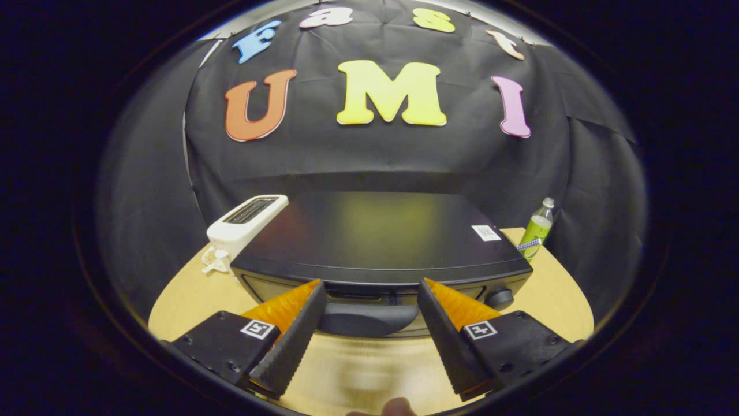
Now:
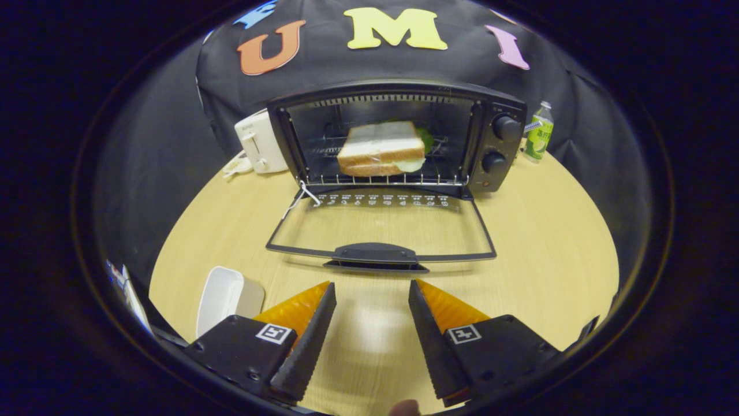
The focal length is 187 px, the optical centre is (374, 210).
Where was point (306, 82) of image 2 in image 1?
[288, 164]
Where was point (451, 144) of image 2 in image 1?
hidden
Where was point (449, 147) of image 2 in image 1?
hidden
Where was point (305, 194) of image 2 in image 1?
hidden
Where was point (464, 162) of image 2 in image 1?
hidden
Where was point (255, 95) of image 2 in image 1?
[237, 168]
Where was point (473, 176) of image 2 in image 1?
hidden
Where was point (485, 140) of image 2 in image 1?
hidden
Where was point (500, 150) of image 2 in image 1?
hidden
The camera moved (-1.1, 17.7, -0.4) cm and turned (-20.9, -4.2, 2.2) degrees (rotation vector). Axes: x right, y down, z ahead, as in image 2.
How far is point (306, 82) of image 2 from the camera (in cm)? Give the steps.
Same point in image 1: (288, 164)
Lens distortion: too large to triangulate
Depth by eye ~ 46.8 cm
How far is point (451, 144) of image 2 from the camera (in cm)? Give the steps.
Same point in image 1: hidden, so can't triangulate
Depth by eye ~ 26.5 cm
